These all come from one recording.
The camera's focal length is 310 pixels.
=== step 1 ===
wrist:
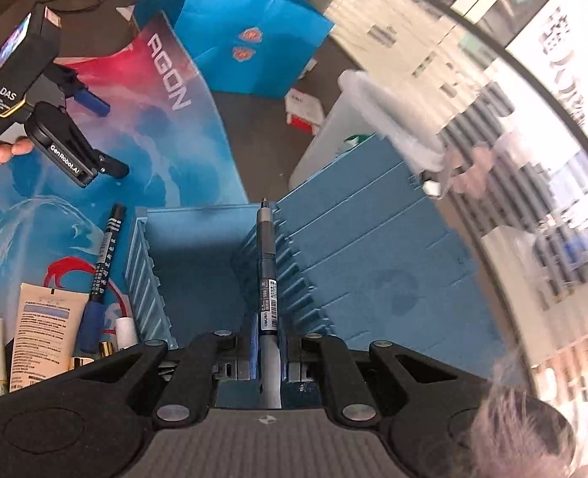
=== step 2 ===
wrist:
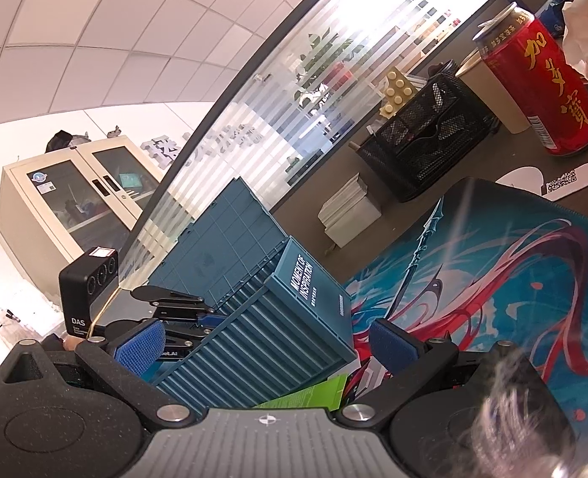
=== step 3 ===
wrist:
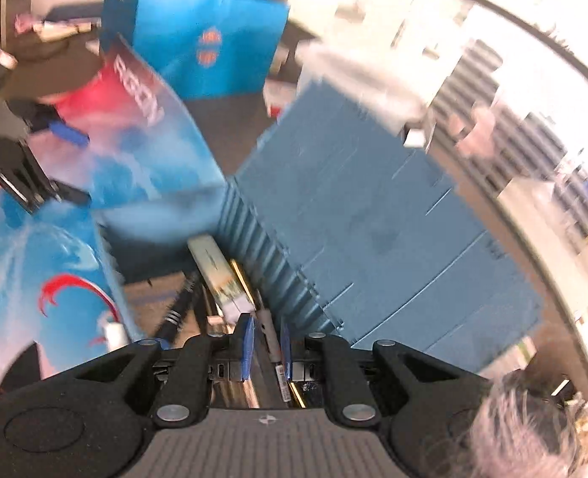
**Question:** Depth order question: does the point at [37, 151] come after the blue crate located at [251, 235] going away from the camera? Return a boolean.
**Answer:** true

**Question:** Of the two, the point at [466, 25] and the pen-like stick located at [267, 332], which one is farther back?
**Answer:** the point at [466, 25]

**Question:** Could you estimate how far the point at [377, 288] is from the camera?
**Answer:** 6.9 inches

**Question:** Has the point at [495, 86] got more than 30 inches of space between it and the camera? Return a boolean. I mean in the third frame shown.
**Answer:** true

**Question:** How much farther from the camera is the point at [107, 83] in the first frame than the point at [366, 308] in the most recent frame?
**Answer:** 7.2 inches

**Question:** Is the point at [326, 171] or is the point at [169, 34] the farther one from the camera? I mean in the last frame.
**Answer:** the point at [169, 34]

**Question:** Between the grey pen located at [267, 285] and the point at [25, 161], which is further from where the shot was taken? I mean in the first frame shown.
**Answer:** the point at [25, 161]

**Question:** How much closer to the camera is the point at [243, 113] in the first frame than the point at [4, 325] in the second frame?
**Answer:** 13.3 inches

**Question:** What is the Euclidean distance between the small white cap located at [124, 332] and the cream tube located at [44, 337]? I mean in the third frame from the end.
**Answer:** 2.5 inches

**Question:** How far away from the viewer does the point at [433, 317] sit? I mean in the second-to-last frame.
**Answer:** 7.1 inches

